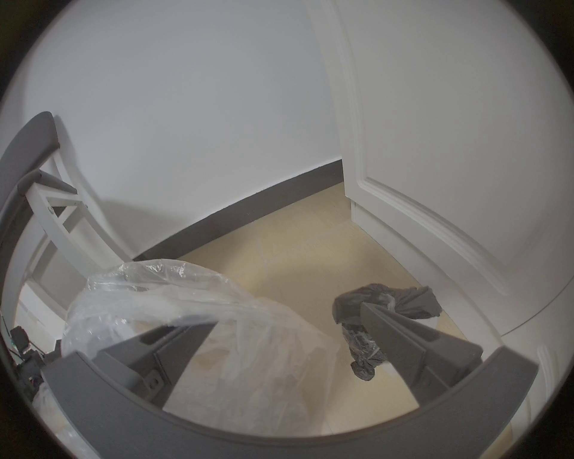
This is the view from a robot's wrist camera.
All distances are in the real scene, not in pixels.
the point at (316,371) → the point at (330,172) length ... 0.553 m
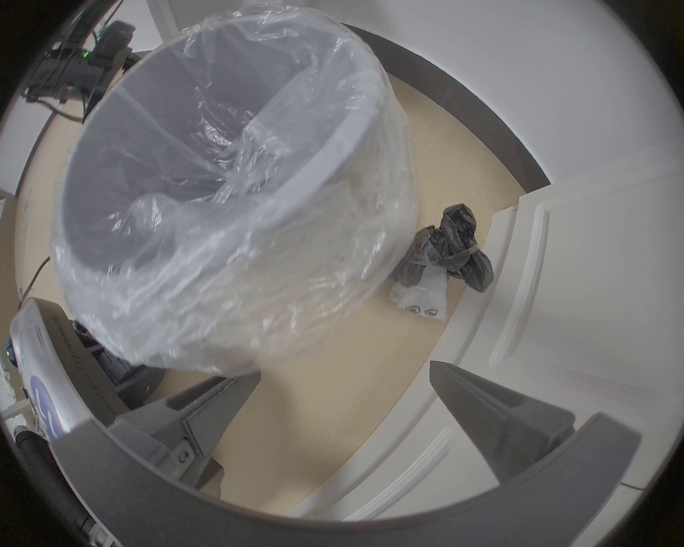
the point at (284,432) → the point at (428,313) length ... 0.331 m
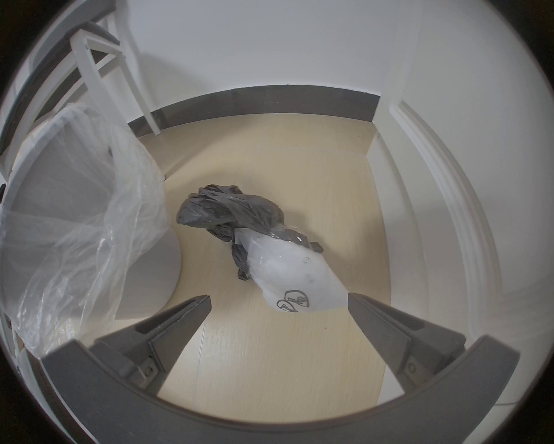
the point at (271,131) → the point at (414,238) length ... 0.389 m
